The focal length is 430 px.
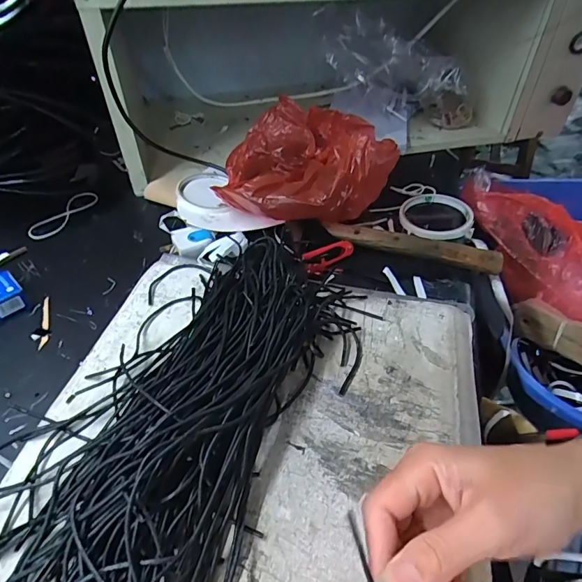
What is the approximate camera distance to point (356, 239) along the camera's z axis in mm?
482

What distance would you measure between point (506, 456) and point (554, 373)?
0.431m

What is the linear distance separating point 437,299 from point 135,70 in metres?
0.651

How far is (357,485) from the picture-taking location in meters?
0.284

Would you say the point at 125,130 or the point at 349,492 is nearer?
the point at 349,492

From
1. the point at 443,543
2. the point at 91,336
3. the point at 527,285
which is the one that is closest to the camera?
the point at 443,543

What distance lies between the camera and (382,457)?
0.976 feet

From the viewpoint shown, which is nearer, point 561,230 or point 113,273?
point 113,273

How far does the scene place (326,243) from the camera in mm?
480

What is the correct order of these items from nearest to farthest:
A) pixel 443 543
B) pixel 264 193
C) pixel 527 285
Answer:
pixel 443 543 < pixel 264 193 < pixel 527 285

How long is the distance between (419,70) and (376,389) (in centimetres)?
52.2

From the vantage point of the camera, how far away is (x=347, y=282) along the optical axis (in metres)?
0.455

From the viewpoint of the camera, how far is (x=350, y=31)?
2.006 ft

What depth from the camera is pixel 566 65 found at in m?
0.597

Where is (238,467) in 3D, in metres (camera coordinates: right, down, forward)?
(-0.033, 0.109, 0.267)

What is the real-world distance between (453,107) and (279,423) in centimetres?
58.5

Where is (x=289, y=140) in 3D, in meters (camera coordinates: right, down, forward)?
(-0.002, -0.197, 0.566)

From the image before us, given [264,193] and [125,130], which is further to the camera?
[125,130]

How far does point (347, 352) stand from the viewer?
365 mm

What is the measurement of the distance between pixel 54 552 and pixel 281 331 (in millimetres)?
192

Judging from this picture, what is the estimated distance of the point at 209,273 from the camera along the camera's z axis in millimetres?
431

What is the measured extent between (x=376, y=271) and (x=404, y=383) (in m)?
0.156

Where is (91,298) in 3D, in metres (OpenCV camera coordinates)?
(-0.207, 0.008, 0.450)
